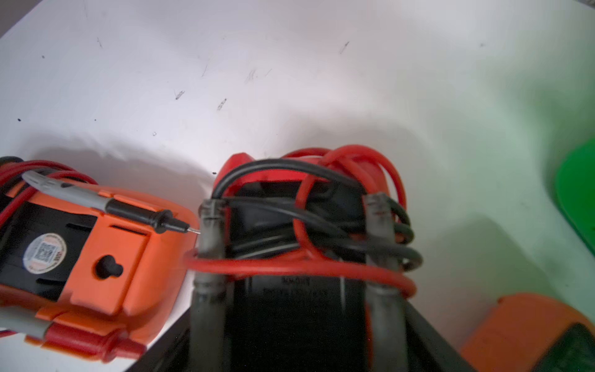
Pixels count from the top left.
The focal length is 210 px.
Prompt: I'd like to know which is nearer the camera: the spot at pixel (x=460, y=203) or the spot at pixel (x=477, y=337).
Response: the spot at pixel (x=477, y=337)

Prompt: Say the depth of the spot at pixel (x=460, y=156).
Response: approximately 15.3 cm

Prompt: How far does the spot at pixel (x=451, y=52) lie from the point of view of this shot?
Response: approximately 17.4 cm

Prompt: Which is closest to the camera between the spot at pixel (x=462, y=238) and the spot at pixel (x=254, y=99)?
Response: the spot at pixel (x=462, y=238)

